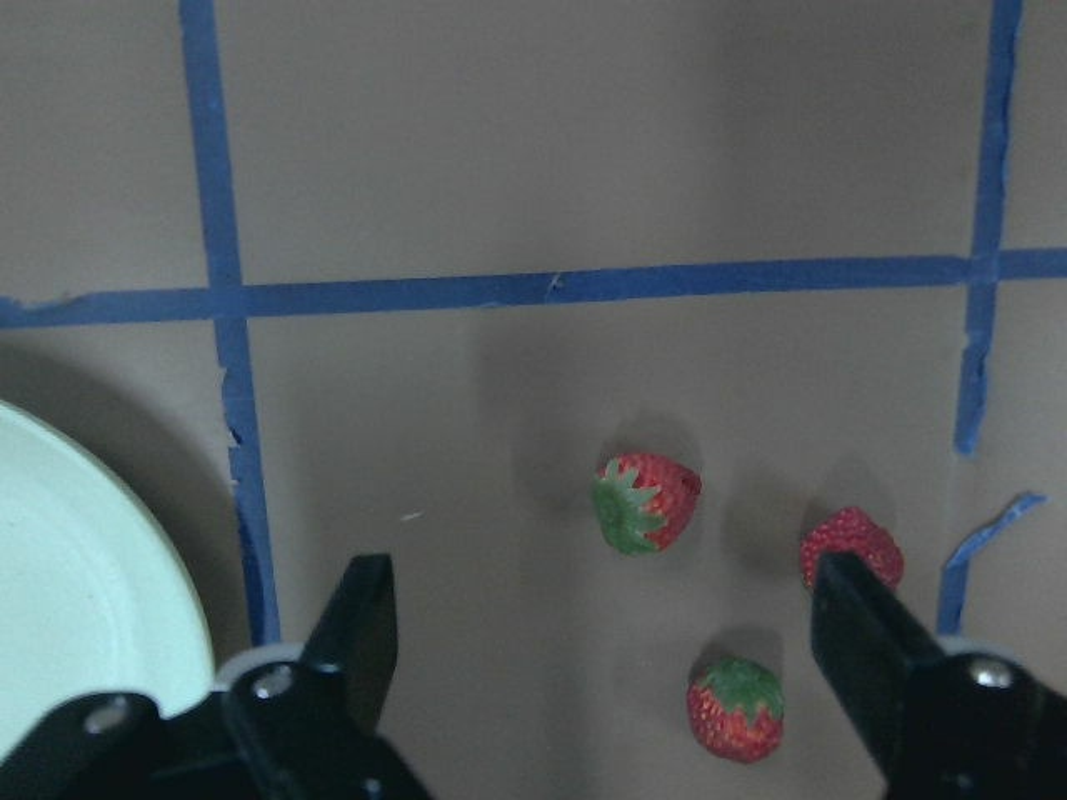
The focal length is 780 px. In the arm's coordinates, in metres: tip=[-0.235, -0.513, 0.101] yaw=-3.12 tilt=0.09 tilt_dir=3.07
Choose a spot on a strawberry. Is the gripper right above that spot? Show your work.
Strawberry: pixel (646, 495)
Where the gripper would land: (562, 453)
Error right in the picture ≈ 0.023 m
Error up in the picture ≈ -0.006 m
Picture right, in the arm's axes = (cos(yaw), sin(yaw)) = (cos(-3.12), sin(-3.12)) = (-1.000, -0.022)
Picture up, in the arm's axes = (-sin(yaw), cos(yaw)) = (0.022, -1.000)
Move = error right · picture right + error up · picture up = 0.023 · (-1.000, -0.022) + (-0.006) · (0.022, -1.000) = (-0.023, 0.005) m
Target = tip + move = (-0.235, -0.513) + (-0.023, 0.005) = (-0.258, -0.508) m
Distance to move = √((-0.023)² + 0.005²) = 0.024 m
Lined up (within 0.02 m)? 0.024 ≥ 0.02, so no
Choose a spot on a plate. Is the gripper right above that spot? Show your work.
Plate: pixel (102, 615)
Where the gripper would land: (562, 453)
Error right in the picture ≈ -0.148 m
Error up in the picture ≈ -0.046 m
Picture right, in the arm's axes = (cos(yaw), sin(yaw)) = (cos(-3.12), sin(-3.12)) = (-1.000, -0.022)
Picture up, in the arm's axes = (-sin(yaw), cos(yaw)) = (0.022, -1.000)
Move = error right · picture right + error up · picture up = -0.148 · (-1.000, -0.022) + (-0.046) · (0.022, -1.000) = (0.147, 0.049) m
Target = tip + move = (-0.235, -0.513) + (0.147, 0.049) = (-0.088, -0.464) m
Distance to move = √(0.147² + 0.049²) = 0.155 m
Lined up (within 0.02 m)? 0.155 ≥ 0.02, so no
